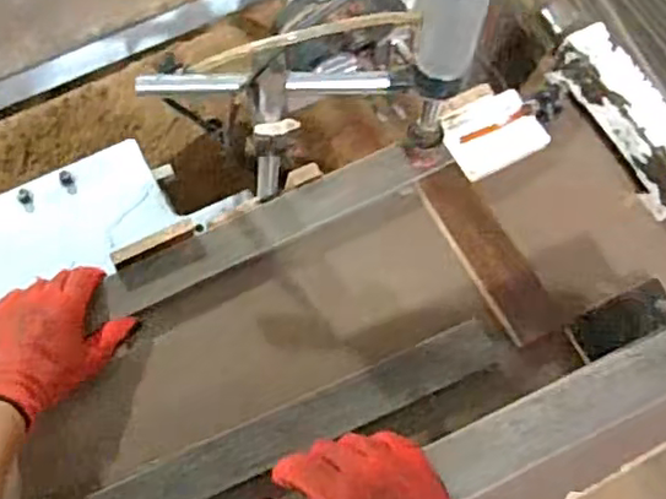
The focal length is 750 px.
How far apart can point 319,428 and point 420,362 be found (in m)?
0.11

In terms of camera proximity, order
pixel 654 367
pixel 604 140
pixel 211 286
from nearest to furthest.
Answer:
1. pixel 654 367
2. pixel 211 286
3. pixel 604 140

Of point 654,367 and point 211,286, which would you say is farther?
point 211,286

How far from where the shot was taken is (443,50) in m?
0.63

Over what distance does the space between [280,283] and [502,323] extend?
0.709 feet

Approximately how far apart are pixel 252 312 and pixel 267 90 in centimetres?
22.1

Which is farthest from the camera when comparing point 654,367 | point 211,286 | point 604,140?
point 604,140

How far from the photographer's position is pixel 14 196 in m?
0.80

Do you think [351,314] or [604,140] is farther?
[604,140]

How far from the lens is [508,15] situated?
59.58 inches

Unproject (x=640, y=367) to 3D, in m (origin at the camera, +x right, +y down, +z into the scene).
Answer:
(0.243, 0.095, 0.626)

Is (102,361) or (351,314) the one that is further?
(351,314)

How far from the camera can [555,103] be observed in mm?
842

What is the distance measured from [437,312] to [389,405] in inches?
4.60

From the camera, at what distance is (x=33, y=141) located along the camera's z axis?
1045 mm

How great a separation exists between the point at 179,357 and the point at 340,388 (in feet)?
0.51

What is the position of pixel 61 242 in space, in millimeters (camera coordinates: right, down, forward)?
(-297, -8, 796)

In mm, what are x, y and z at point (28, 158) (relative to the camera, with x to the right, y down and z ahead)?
(-436, -130, 1044)

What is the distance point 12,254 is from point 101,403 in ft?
0.74

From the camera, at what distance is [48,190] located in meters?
0.81

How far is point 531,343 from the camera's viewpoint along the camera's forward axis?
2.355ft

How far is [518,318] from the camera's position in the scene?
0.74 m

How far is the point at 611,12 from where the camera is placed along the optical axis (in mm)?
1286
